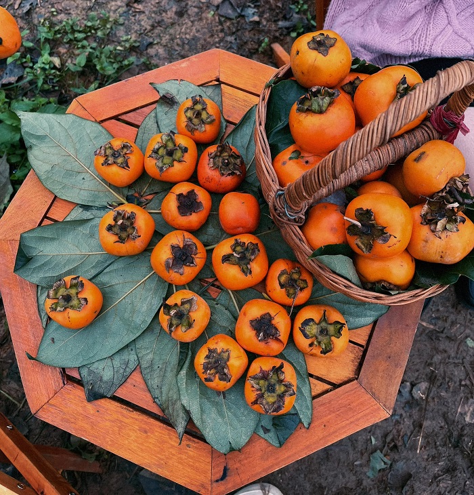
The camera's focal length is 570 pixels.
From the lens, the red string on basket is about 0.553 meters away.
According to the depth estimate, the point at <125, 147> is 0.640 meters from the camera.
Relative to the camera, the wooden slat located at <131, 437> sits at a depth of 0.639 meters.
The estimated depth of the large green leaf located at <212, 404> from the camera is 0.626 meters.
